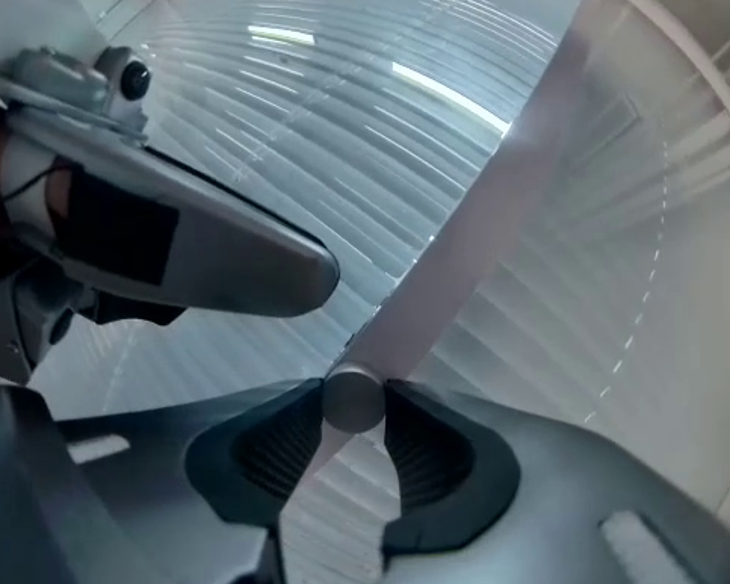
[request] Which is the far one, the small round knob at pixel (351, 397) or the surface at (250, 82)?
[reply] The surface at (250, 82).
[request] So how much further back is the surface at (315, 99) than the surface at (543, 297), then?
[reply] 2.4 centimetres.
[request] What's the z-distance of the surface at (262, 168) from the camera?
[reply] 16.2 centimetres.
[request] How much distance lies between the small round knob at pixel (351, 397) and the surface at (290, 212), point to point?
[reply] 13.1 centimetres.
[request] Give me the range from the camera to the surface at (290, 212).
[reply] 15.8 centimetres.
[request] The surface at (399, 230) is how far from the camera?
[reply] 15.2 centimetres.
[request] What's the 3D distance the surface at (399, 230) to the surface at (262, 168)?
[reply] 12.5 centimetres.
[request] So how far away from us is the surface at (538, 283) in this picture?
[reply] 14.0 centimetres.
